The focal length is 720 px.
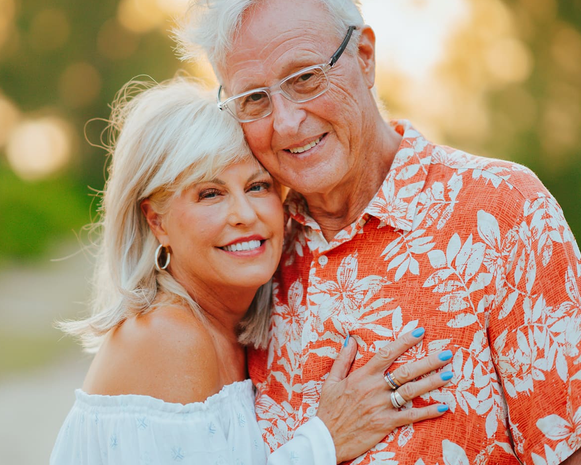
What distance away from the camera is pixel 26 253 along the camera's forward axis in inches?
617

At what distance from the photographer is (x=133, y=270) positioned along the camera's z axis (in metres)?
2.68

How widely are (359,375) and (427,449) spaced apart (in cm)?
29

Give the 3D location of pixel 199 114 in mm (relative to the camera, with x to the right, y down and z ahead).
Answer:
(-316, -411, 2505)

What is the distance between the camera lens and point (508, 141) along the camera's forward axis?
240 inches

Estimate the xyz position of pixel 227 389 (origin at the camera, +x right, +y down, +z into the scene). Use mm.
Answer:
(-208, 520, 2401)

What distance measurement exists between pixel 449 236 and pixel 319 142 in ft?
1.73

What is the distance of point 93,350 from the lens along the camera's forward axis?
2907mm

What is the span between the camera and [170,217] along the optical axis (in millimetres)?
2541

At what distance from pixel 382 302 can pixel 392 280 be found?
74 mm

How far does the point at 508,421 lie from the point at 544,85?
4.52 m

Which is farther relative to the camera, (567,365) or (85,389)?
(85,389)

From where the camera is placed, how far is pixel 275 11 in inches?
88.1

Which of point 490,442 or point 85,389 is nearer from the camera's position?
point 490,442

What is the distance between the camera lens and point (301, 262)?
253 centimetres

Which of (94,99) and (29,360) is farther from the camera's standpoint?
(94,99)

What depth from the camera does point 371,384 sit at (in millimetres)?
2138

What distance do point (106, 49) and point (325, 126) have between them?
2036 cm

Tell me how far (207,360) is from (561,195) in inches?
179

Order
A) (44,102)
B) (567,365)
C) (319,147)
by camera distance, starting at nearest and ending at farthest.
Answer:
(567,365) → (319,147) → (44,102)

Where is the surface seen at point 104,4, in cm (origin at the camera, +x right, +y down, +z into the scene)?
(-533, -653, 2067)

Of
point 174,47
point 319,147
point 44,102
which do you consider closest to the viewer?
point 319,147

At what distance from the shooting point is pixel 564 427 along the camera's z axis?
187cm
